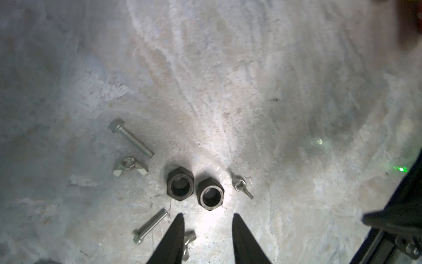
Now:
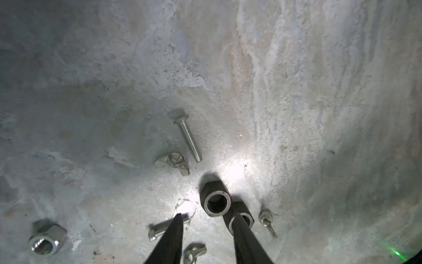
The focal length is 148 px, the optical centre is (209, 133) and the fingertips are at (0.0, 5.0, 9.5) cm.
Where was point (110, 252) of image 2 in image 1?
out of view
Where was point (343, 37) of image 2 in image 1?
out of view
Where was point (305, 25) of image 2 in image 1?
[196, 3]
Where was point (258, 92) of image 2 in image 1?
[180, 76]
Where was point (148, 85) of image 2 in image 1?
[81, 110]
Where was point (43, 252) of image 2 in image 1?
out of view
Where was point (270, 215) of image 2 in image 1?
[242, 180]
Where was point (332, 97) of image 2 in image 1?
[251, 52]
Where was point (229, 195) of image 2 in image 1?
[190, 175]
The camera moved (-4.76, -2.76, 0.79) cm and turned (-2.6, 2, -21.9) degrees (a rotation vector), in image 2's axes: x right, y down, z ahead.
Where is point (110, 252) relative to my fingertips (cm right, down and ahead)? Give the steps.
Same point in image 1: out of view, so can't triangulate
Estimated depth: about 13.2 cm
Right of the camera: about -8.8 cm
Down from the camera: about 10.0 cm
Offset = (right, down, depth) - fingertips = (-8.8, 10.0, 13.2) - (0.0, 5.0, 9.5) = (-8.8, 5.0, 3.7) cm
Between the fingers? no
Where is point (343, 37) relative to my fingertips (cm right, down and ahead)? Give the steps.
Same point in image 1: out of view, so can't triangulate
Estimated depth: about 11.4 cm
Right of the camera: about 10.4 cm
Down from the camera: about -7.0 cm
Offset = (right, down, depth) - fingertips = (10.4, -7.0, 11.4) - (0.0, 5.0, 9.5) = (10.4, -12.0, 1.9) cm
Between the fingers? no
